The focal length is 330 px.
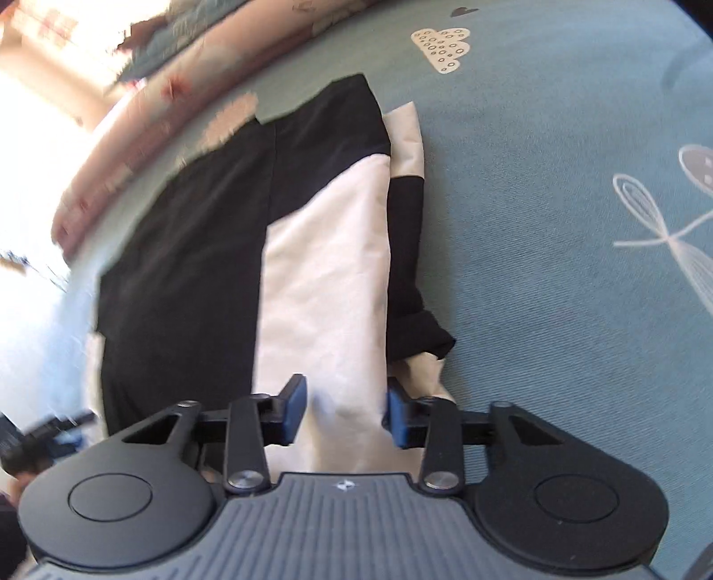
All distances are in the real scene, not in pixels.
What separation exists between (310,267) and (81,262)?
1.099m

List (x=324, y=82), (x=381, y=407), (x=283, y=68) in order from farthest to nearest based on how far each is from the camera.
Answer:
(x=283, y=68) > (x=324, y=82) > (x=381, y=407)

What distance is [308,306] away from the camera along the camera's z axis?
18.0 centimetres

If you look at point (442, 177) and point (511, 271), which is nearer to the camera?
point (511, 271)

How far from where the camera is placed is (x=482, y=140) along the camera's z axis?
0.716 ft

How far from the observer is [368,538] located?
42 mm

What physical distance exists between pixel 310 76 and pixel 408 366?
46.3 centimetres

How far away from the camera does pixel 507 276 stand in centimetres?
17.9

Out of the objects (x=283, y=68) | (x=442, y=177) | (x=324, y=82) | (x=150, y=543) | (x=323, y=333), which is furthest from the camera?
(x=283, y=68)

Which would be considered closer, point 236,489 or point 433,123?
point 236,489

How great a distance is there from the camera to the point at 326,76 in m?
0.387

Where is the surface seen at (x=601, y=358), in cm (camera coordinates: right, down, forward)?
(13.4, 2.5, 13.5)

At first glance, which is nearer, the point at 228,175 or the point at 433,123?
the point at 433,123

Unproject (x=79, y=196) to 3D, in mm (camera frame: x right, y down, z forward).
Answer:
(-876, -374, 808)

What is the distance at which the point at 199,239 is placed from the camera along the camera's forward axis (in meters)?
0.288

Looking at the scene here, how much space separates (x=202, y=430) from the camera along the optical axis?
0.081m

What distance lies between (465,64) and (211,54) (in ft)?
1.716

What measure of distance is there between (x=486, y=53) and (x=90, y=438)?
686mm

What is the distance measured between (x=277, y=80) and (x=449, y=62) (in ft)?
1.081

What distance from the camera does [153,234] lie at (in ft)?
1.203

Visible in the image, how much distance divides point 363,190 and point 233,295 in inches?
5.00

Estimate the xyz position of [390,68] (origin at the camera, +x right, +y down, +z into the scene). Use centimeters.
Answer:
(5.5, -28.2, 31.7)

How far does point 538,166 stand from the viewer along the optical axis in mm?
188
